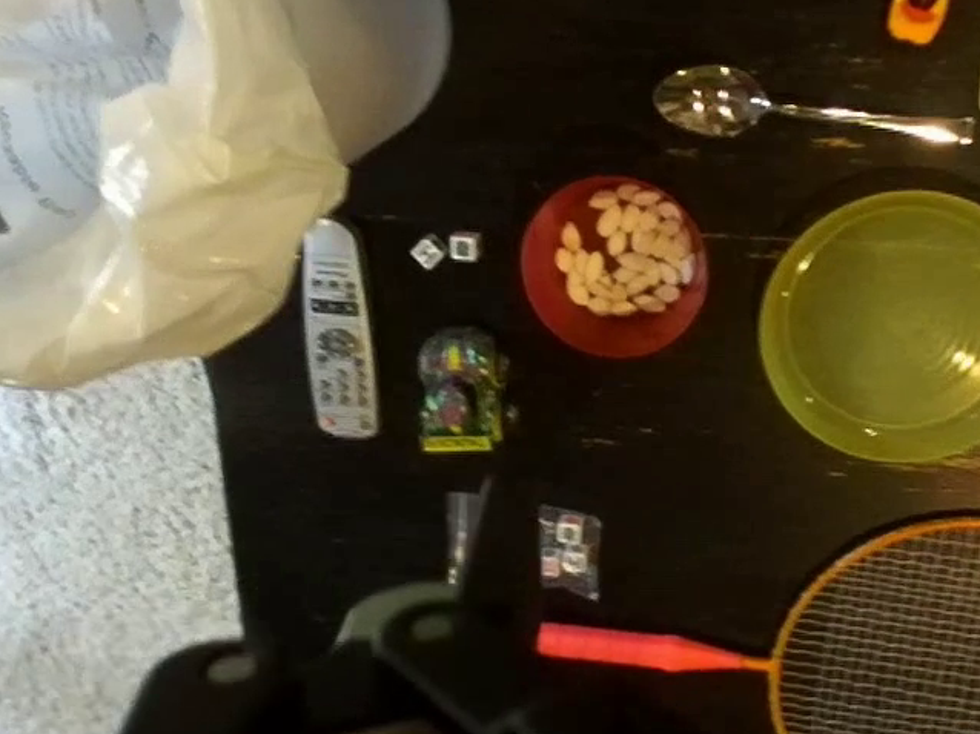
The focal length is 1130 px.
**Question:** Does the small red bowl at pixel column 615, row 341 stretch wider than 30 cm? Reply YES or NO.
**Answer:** NO

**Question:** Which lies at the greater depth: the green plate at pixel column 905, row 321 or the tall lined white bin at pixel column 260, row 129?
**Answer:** the green plate

